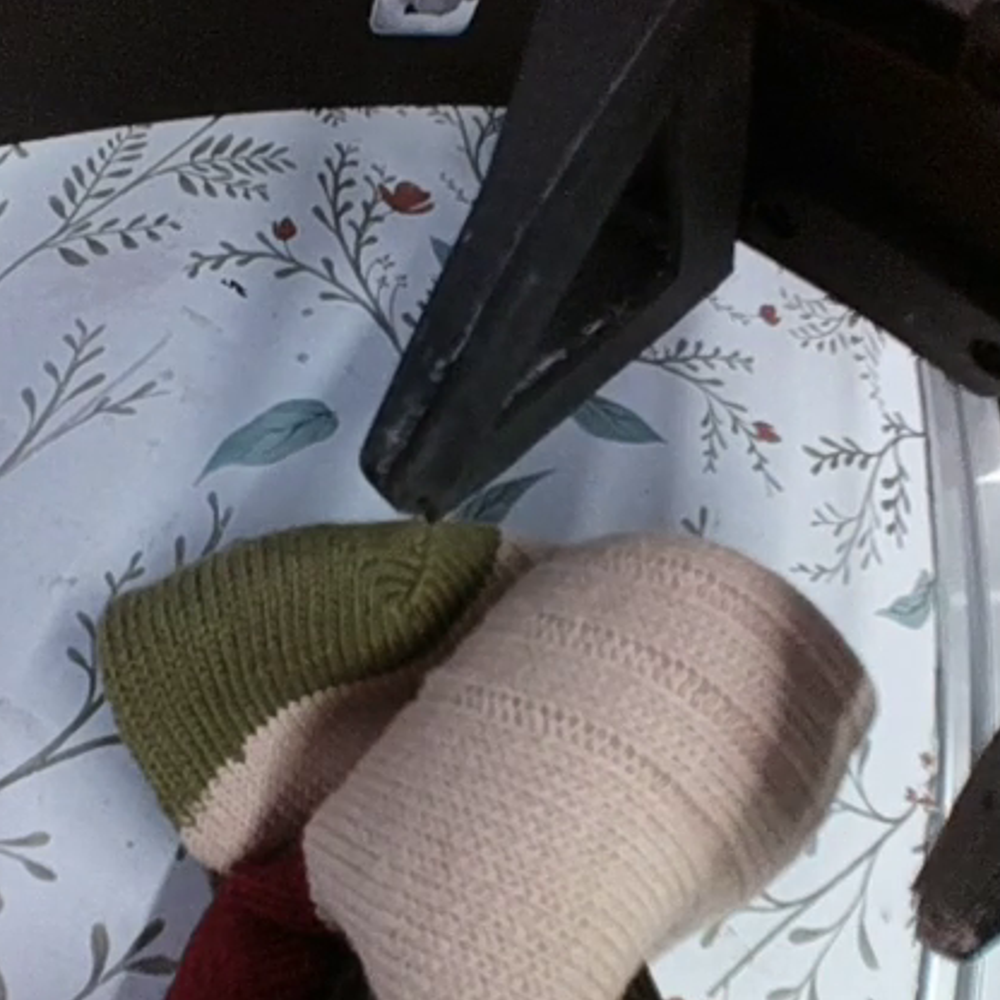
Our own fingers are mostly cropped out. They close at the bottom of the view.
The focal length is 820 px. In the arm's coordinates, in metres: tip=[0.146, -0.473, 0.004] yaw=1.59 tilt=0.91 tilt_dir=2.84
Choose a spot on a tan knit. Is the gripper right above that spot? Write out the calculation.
Tan knit: at (633, 743)
Spot straight below the gripper: (442, 953)
Error right in the image ≈ 0.001 m
Error up in the image ≈ 0.024 m
Image right, in the arm's axes = (cos(yaw), sin(yaw)) = (cos(1.59), sin(1.59)) = (-0.019, 1.000)
Image up, in the arm's axes = (-sin(yaw), cos(yaw)) = (-1.000, -0.019)
Move = error right × image right + error up × image up = 0.001 × (-0.019, 1.000) + 0.024 × (-1.000, -0.019) = (-0.024, 0.001) m
Target = tip + move = (0.146, -0.473) + (-0.024, 0.001) = (0.122, -0.472) m
Length of the move = √((-0.024)² + 0.001²) = 0.024 m
Lined up (within 0.02 m)? 0.024 ≥ 0.02, so no
